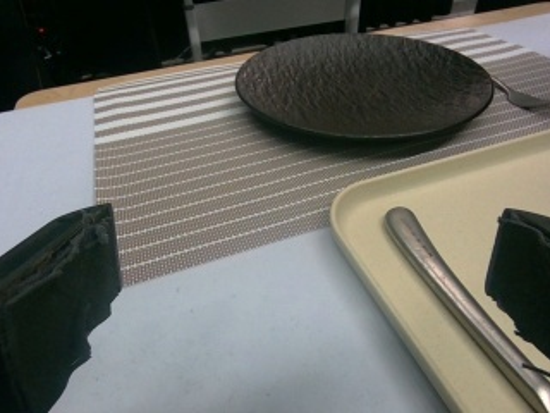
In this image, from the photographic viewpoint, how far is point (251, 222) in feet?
0.719

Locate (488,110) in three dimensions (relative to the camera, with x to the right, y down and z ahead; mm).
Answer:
(175, -78, 307)

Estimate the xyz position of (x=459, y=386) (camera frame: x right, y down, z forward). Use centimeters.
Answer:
(7.0, 6.8, 14.2)

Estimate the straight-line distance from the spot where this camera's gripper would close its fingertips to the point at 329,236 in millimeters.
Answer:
98

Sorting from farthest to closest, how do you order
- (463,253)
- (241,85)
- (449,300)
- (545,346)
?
(241,85) → (463,253) → (449,300) → (545,346)

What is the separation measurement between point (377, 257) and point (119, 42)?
1.612m

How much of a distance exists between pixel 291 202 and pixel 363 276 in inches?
2.93

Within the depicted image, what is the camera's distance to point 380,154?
0.869ft

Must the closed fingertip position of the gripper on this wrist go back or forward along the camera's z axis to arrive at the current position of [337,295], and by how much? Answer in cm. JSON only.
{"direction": "forward", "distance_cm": 6.6}

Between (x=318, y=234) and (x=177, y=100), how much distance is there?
0.692 ft

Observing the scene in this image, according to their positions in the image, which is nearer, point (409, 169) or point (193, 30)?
point (409, 169)

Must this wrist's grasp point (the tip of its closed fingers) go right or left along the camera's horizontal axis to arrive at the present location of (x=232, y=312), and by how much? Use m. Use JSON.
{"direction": "left", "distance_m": 0.027}

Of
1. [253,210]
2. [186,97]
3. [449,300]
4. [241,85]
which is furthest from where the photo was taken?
[186,97]

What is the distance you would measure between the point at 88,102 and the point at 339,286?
0.992ft

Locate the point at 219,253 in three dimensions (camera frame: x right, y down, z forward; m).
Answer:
(-0.030, 0.026, 0.202)

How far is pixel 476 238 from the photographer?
0.656 feet

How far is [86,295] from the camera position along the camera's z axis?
73mm

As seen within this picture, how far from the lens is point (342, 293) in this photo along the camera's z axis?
18.1 centimetres

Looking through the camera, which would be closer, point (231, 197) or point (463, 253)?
point (463, 253)

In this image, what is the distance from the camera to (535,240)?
0.250 feet

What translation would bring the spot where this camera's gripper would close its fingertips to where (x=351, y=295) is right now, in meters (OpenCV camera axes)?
(0.029, 0.035, 0.066)

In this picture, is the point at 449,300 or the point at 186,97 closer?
the point at 449,300

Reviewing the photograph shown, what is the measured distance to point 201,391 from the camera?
5.83 inches

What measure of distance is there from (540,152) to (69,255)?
11.48 inches

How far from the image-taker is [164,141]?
0.290 metres

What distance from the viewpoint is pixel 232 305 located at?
0.178 meters

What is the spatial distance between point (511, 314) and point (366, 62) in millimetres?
327
